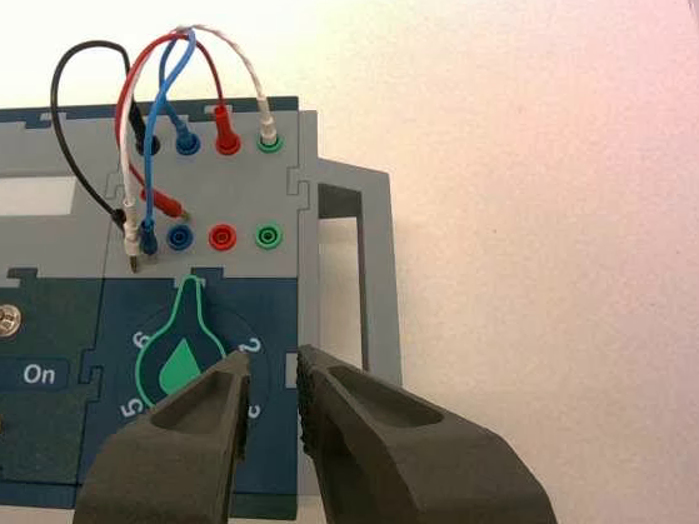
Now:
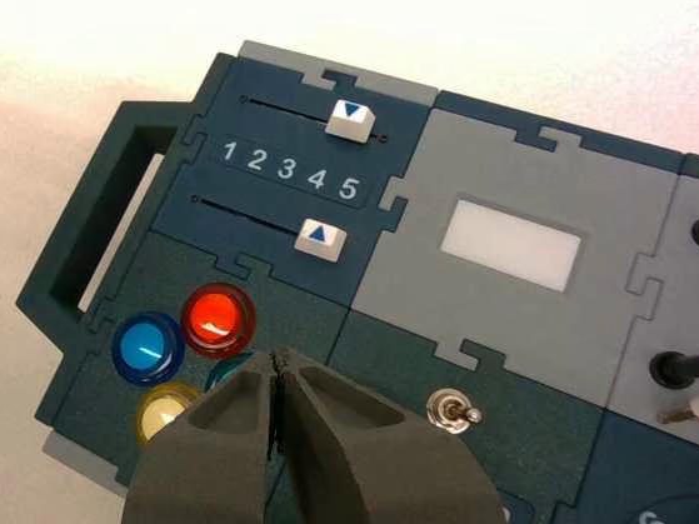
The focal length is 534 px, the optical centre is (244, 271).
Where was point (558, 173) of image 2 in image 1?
[55, 140]
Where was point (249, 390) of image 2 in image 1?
on the gripper
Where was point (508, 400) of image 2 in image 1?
[42, 297]
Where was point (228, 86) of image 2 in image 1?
out of view
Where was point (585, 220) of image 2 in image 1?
[76, 164]
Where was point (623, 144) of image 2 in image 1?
[92, 109]
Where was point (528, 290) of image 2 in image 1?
[46, 221]
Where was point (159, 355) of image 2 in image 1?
out of view
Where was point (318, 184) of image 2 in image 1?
out of view
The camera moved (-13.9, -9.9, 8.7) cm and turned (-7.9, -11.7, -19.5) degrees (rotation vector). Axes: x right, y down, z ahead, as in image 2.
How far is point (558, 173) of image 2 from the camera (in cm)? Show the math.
Match in image 1: (55, 140)
Lens distortion: small
Corrected for the turn = (55, 140) rotated by (7.9, 11.7, 19.5) degrees = (229, 28)
Shift in x = 229 - 558 = -329 px
Pixels from centre = 229 - 244 = -15 px
Depth = (focal length * move right - pixels from centre * move ahead) / shift = (534 * (-13.9) - (-15) * 8.7) / (-329) = (-7422.6 - (-130.5)) / (-329) = -7292.1 / (-329) = 22.2 cm
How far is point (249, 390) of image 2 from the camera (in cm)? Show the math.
Match in image 1: it moves with the camera, so can't triangulate
Estimated depth ≈ 10.6 cm
